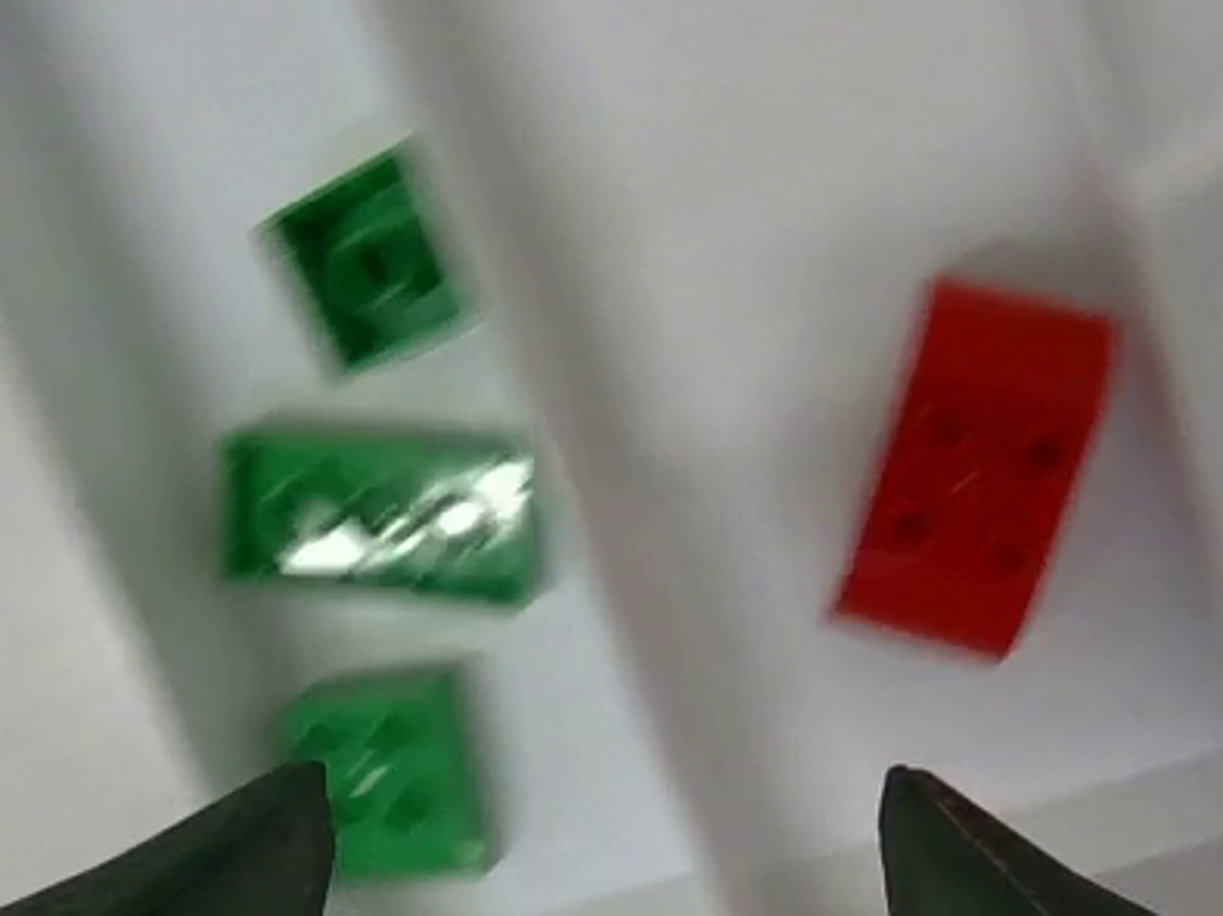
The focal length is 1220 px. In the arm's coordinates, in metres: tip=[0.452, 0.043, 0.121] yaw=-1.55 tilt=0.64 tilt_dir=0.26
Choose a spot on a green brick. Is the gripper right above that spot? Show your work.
Green brick: at (389, 734)
Where the gripper would land: (710, 612)
Offset right in the picture ≈ -0.067 m
Offset up in the picture ≈ -0.028 m
Picture right, in the arm's axes = (cos(yaw), sin(yaw)) = (cos(-1.55), sin(-1.55)) = (0.021, -1.000)
Picture up, in the arm's axes = (-sin(yaw), cos(yaw)) = (1.000, 0.021)
Move = offset right * picture right + offset up * picture up = -0.067 * (0.021, -1.000) + (-0.028) * (1.000, 0.021) = (-0.029, 0.066) m
Goal = tip + move = (0.452, 0.043) + (-0.029, 0.066) = (0.423, 0.109) m
Length of the move = sqrt((-0.029)^2 + 0.066^2) = 0.072 m
Lined up (within 0.02 m)? 0.072 >= 0.02, so no
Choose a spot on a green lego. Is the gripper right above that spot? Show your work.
Green lego: at (417, 510)
Where the gripper would land: (710, 612)
Offset right in the picture ≈ -0.059 m
Offset up in the picture ≈ 0.019 m
Picture right, in the arm's axes = (cos(yaw), sin(yaw)) = (cos(-1.55), sin(-1.55)) = (0.021, -1.000)
Picture up, in the arm's axes = (-sin(yaw), cos(yaw)) = (1.000, 0.021)
Move = offset right * picture right + offset up * picture up = -0.059 * (0.021, -1.000) + 0.019 * (1.000, 0.021) = (0.018, 0.059) m
Goal = tip + move = (0.452, 0.043) + (0.018, 0.059) = (0.470, 0.102) m
Length of the move = sqrt(0.018^2 + 0.059^2) = 0.062 m
Lined up (within 0.02 m)? 0.062 >= 0.02, so no
